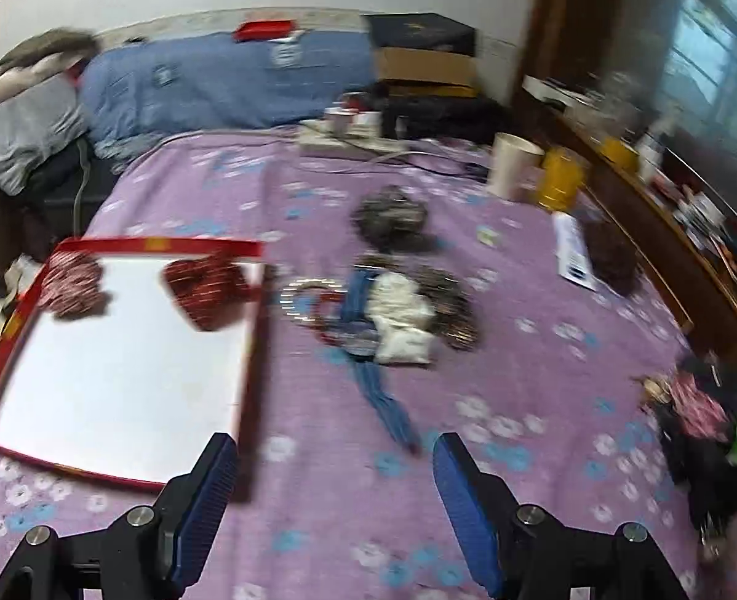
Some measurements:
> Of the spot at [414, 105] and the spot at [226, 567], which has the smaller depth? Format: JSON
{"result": "spot at [226, 567]"}
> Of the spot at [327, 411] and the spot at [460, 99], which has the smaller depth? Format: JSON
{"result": "spot at [327, 411]"}
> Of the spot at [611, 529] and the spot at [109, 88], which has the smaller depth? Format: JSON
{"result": "spot at [611, 529]"}
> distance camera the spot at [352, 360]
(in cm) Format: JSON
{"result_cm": 34.3}
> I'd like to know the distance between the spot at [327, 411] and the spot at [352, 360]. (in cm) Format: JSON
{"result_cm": 5.8}
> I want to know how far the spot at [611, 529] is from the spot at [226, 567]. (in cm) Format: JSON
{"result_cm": 33.7}
